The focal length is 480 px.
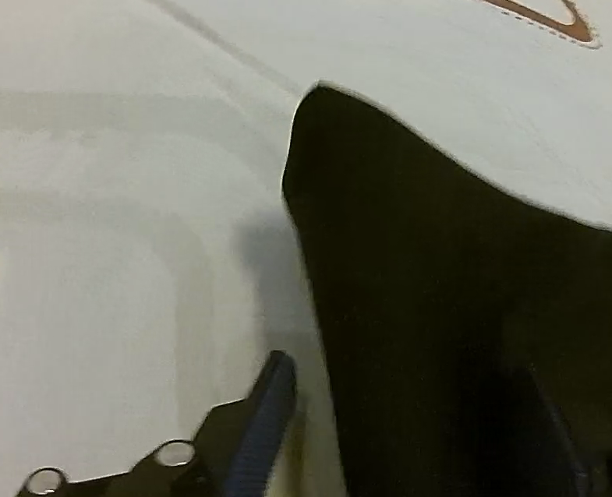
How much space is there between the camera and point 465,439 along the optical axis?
10.9cm

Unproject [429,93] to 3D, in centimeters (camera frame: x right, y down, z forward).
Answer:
(6.1, -7.9, 22.8)

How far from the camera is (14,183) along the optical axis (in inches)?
5.87

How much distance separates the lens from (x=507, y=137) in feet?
0.749

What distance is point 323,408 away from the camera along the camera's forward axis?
139 mm

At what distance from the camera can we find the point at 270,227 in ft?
0.547

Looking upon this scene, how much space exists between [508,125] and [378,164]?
14.2 centimetres

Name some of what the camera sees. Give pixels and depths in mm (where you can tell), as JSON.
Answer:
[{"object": "black fabric pants", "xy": [480, 309]}, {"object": "white bedspread", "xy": [90, 46], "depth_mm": 189}]

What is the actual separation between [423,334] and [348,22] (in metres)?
0.192

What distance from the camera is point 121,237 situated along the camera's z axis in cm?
15.1

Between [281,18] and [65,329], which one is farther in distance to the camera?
[281,18]

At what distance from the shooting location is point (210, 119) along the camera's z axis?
0.603ft

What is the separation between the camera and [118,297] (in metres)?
0.141

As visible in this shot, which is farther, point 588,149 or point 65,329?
point 588,149

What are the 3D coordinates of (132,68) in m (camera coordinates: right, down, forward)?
(-0.078, -0.075, 0.188)

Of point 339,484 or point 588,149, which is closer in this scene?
point 339,484

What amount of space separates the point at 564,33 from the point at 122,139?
357mm

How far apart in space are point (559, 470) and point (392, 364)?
52 millimetres
